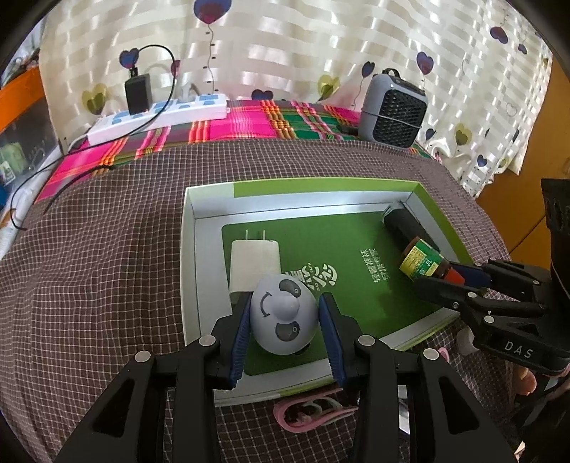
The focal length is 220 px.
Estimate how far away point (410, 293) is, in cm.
16.1
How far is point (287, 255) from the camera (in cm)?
16.6
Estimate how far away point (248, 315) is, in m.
0.102
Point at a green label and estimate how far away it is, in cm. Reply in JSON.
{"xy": [421, 261], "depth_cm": 13.7}
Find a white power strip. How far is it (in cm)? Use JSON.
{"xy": [156, 118], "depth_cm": 26.0}
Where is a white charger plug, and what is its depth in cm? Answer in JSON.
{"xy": [255, 263], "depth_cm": 13.5}
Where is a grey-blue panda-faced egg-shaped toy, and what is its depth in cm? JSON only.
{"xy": [283, 313], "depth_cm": 10.2}
